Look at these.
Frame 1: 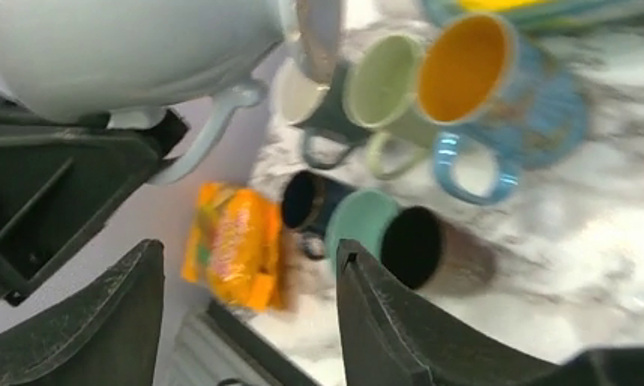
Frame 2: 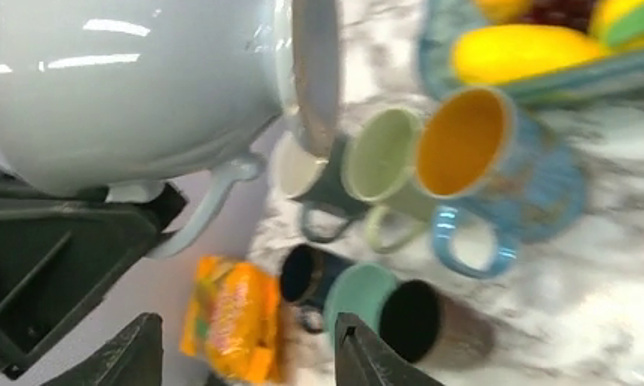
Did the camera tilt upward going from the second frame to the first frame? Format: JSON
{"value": "no"}

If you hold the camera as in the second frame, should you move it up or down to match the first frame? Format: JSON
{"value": "down"}

